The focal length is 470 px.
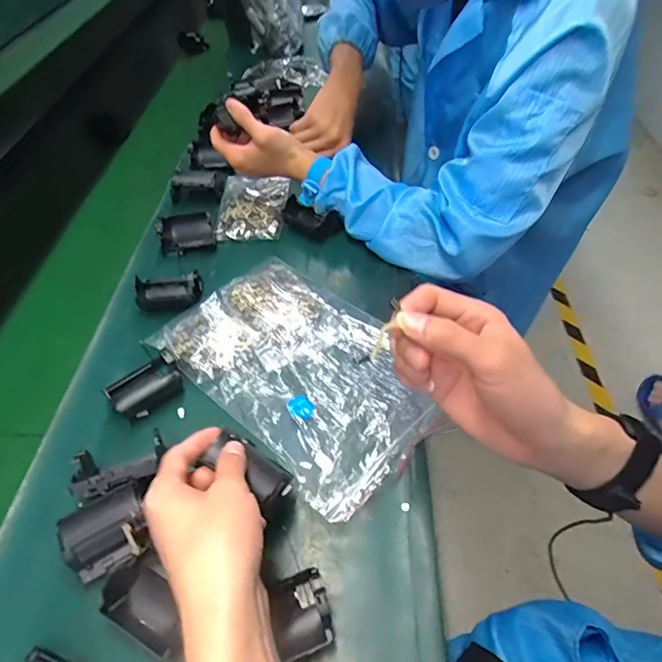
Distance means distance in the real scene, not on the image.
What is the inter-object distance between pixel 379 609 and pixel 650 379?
1.068 metres

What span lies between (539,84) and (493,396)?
0.350 m

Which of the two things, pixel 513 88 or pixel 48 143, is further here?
pixel 48 143

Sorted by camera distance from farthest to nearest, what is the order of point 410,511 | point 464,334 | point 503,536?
1. point 503,536
2. point 410,511
3. point 464,334

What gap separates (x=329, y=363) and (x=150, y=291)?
0.243 meters

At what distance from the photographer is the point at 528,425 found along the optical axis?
11.21 inches

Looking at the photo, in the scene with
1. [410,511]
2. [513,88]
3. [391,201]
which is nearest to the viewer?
[410,511]

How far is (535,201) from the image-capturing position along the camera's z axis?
0.515 metres

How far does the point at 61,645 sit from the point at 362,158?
22.68 inches

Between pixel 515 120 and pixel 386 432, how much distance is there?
13.67 inches

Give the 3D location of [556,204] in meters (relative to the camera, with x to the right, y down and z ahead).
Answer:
(0.331, -0.186, 0.688)

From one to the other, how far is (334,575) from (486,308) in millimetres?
235

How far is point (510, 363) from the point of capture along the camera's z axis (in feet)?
0.909

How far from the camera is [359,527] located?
1.256 ft

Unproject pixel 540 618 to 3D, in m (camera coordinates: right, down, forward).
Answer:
(0.201, 0.276, 0.449)

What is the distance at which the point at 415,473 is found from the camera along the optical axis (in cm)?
41.0

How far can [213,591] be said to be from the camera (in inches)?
9.38

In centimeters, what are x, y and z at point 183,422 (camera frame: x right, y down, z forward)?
(-14.3, 8.9, 45.4)

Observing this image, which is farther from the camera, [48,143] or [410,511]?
[48,143]

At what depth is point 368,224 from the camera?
0.588m

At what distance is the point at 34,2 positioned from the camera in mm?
1611

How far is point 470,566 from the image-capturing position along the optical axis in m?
1.018

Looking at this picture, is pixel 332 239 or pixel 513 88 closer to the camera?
pixel 513 88
